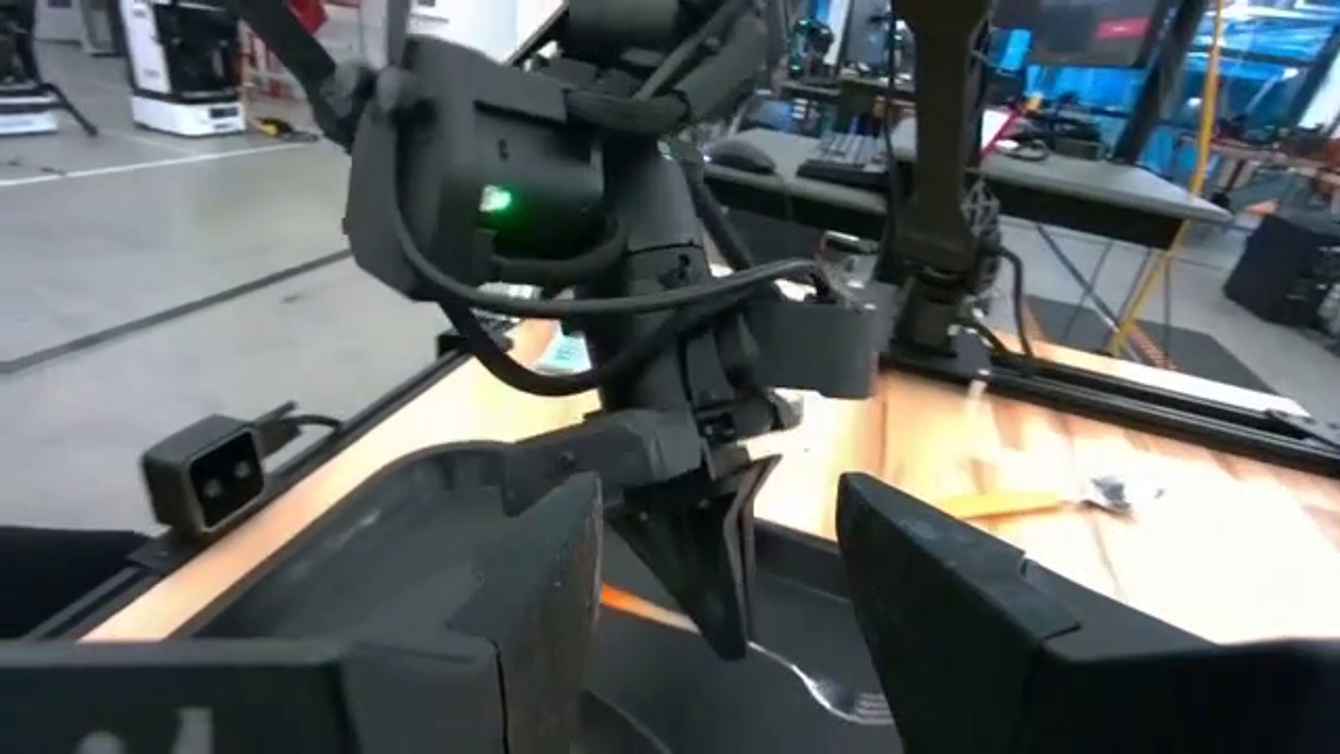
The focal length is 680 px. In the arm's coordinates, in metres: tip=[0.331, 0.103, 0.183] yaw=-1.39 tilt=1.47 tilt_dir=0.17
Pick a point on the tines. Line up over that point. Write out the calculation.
Tines: at (834, 692)
Where the gripper would land: below the picture
Gap right in the picture ≈ 0.098 m
Gap up in the picture ≈ 0.130 m
Picture right, in the arm's axes = (cos(yaw), sin(yaw)) = (cos(-1.39), sin(-1.39)) = (0.180, -0.984)
Picture up, in the arm's axes = (-sin(yaw), cos(yaw)) = (0.984, 0.180)
Move = gap right * picture right + gap up * picture up = 0.098 * (0.180, -0.984) + 0.130 * (0.984, 0.180) = (0.146, -0.073) m
New position = tip + move = (0.331, 0.103) + (0.146, -0.073) = (0.477, 0.030) m
Distance to move = sqrt(0.146^2 + (-0.073)^2) = 0.163 m
Lined up before moving (within 0.02 m)? 0.163 >= 0.02, so no
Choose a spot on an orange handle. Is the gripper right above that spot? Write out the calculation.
Orange handle: at (627, 604)
Where the gripper would land: below the picture
Gap right in the picture ≈ -0.001 m
Gap up in the picture ≈ 0.170 m
Picture right, in the arm's axes = (cos(yaw), sin(yaw)) = (cos(-1.39), sin(-1.39)) = (0.180, -0.984)
Picture up, in the arm's axes = (-sin(yaw), cos(yaw)) = (0.984, 0.180)
Move = gap right * picture right + gap up * picture up = -0.001 * (0.180, -0.984) + 0.170 * (0.984, 0.180) = (0.167, 0.032) m
New position = tip + move = (0.331, 0.103) + (0.167, 0.032) = (0.498, 0.135) m
Distance to move = sqrt(0.167^2 + 0.032^2) = 0.170 m
Lined up (within 0.02 m)? 0.170 >= 0.02, so no
